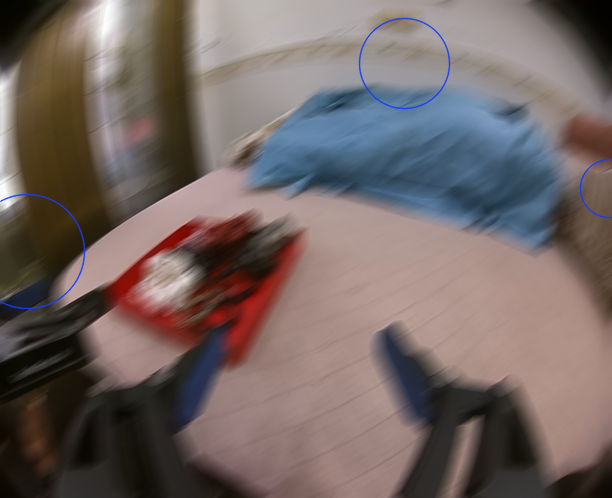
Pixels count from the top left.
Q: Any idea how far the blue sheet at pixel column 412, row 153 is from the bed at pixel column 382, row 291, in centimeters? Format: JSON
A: {"value_cm": 43}
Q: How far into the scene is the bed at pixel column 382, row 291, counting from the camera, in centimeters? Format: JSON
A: {"value_cm": 32}
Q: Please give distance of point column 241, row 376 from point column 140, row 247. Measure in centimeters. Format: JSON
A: {"value_cm": 40}
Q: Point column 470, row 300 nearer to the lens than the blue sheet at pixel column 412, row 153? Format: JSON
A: {"value": true}
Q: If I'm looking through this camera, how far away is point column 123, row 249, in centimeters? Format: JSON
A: {"value_cm": 43}
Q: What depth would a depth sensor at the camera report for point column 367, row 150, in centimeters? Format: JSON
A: {"value_cm": 58}
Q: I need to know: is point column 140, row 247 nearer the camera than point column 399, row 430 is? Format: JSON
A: {"value": false}
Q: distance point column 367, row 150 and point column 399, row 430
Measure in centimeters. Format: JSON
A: {"value_cm": 63}
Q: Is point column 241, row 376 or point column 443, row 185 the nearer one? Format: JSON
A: {"value": "point column 241, row 376"}
